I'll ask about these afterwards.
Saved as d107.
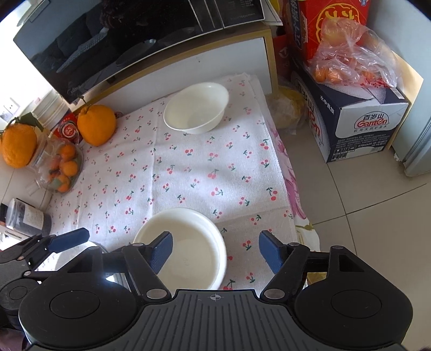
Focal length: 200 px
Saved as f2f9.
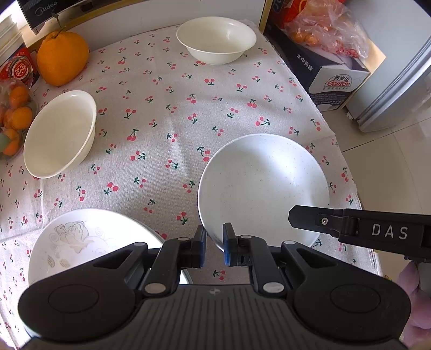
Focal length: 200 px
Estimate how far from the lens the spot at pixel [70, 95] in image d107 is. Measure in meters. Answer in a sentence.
The camera is 0.324 meters from the spot at pixel [70, 95] in image d107.
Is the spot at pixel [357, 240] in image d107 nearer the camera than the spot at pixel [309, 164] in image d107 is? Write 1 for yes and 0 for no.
1
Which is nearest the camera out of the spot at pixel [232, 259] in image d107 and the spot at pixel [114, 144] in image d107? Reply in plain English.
The spot at pixel [232, 259] in image d107, by the look of it.
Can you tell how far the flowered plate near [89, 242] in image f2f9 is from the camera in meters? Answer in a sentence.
That's 0.158 meters.
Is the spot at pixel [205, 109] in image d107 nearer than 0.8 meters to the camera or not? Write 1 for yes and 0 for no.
1
